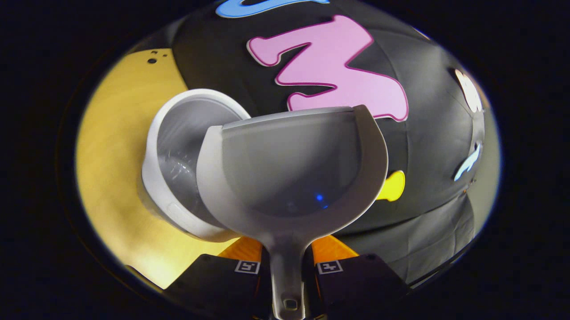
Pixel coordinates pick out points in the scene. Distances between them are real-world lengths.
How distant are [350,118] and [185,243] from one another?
38.3cm

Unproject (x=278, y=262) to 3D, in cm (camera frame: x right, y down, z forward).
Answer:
(-0.5, 7.9, 7.7)

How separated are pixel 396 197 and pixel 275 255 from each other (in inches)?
20.56

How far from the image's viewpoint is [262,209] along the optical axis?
0.484 ft

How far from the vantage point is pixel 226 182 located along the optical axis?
0.517 ft

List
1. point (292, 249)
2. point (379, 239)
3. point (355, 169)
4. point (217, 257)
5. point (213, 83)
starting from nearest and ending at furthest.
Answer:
point (217, 257) → point (292, 249) → point (355, 169) → point (213, 83) → point (379, 239)

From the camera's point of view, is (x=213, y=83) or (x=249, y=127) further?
(x=213, y=83)

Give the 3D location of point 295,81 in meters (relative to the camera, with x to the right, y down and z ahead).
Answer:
(0.022, -0.201, 0.260)

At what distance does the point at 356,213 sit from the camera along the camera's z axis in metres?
0.101

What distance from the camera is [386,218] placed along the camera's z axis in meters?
0.485

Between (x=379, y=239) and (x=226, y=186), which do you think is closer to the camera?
(x=226, y=186)

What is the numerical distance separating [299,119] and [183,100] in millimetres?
155

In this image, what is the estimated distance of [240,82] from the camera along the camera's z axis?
29.4 cm

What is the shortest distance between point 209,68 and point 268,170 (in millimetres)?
403

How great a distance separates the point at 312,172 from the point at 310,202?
0.118ft

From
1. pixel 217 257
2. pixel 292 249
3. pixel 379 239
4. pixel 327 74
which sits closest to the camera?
pixel 217 257

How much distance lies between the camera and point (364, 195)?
0.110 meters

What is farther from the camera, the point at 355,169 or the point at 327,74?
the point at 327,74

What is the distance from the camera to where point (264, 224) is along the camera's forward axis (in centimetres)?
12.4

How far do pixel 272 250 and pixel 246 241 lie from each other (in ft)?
0.083

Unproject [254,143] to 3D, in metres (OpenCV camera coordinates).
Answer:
(-0.038, -0.027, 0.165)

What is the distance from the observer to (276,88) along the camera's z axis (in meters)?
0.284

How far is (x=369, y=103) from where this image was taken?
245 millimetres
